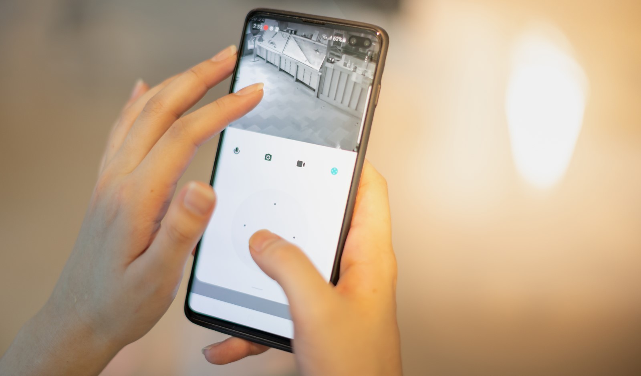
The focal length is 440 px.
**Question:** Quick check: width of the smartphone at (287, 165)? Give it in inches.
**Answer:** 2.7 inches.

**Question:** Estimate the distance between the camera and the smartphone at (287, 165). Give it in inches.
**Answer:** 8.1 inches.

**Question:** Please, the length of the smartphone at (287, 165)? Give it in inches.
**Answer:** 6.1 inches.

